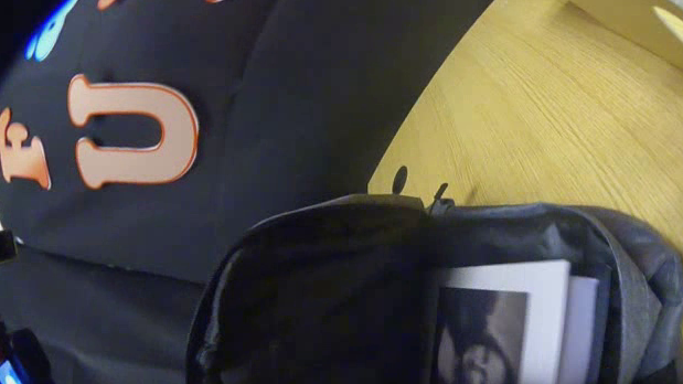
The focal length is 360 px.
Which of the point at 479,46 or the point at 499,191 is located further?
the point at 479,46

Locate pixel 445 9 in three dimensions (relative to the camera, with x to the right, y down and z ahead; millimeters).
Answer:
(127, -342, 488)

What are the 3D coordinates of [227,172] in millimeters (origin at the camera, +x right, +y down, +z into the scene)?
(-239, -54, 709)

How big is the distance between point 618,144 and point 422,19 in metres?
0.42

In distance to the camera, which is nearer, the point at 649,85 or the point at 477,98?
the point at 649,85

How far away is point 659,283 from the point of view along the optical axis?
127 millimetres

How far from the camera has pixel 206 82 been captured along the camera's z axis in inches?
21.42

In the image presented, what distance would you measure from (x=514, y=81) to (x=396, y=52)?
258mm

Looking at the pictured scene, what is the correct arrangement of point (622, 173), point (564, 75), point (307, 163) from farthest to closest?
point (307, 163)
point (564, 75)
point (622, 173)

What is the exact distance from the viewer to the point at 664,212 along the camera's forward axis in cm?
14.4

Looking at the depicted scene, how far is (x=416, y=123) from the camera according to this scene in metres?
0.61

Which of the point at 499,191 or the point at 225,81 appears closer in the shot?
the point at 499,191

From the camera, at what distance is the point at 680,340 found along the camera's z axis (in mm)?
104

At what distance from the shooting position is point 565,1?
29.8cm

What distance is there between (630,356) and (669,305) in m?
0.04

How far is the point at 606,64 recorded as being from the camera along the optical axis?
0.728 feet

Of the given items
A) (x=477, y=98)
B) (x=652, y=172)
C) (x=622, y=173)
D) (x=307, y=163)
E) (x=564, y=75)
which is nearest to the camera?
(x=652, y=172)

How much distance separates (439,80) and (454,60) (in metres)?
0.05

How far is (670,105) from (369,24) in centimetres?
45.4

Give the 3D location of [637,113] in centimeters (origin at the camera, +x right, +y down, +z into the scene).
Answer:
(19.6, -7.9, 18.2)

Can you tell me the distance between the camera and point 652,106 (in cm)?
16.9

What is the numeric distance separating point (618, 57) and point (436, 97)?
0.35m

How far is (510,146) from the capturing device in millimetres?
325
